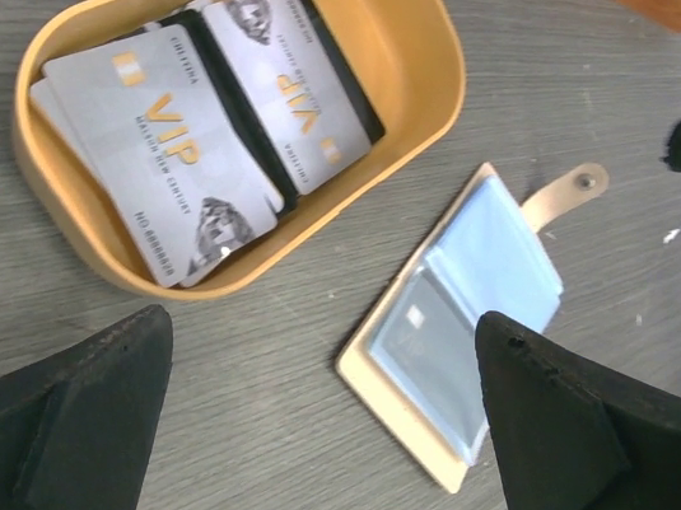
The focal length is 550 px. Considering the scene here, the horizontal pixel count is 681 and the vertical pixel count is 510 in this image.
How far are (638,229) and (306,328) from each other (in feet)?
1.016

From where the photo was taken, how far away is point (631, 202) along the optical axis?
0.425 meters

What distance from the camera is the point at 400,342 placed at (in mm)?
269

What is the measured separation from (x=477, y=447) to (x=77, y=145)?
0.792ft

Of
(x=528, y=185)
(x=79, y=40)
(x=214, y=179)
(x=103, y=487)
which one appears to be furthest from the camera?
(x=528, y=185)

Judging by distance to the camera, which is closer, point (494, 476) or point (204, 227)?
point (204, 227)

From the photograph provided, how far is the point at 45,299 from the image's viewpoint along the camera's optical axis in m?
0.190

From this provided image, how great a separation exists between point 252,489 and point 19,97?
17.2cm

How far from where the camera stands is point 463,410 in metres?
0.291

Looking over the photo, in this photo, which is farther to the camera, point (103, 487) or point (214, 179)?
point (214, 179)

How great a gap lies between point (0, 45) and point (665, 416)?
21.8 centimetres

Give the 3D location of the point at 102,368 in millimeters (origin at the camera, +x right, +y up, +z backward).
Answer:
(-45, -21, -103)

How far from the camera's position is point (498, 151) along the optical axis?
337mm

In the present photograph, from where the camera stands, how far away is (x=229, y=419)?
0.227 metres

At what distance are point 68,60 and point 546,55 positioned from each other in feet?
1.009

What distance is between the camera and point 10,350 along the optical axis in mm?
183

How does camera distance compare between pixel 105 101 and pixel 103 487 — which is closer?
pixel 103 487

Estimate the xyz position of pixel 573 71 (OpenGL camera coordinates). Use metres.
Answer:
(0.165, 0.130, -0.389)

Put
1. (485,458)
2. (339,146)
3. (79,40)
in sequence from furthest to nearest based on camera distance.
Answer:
(485,458) → (339,146) → (79,40)

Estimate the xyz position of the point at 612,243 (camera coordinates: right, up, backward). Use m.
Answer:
(0.200, 0.008, -0.406)

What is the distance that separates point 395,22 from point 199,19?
102 millimetres

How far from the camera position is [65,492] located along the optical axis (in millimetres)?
88

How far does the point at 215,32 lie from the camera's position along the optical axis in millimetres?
216
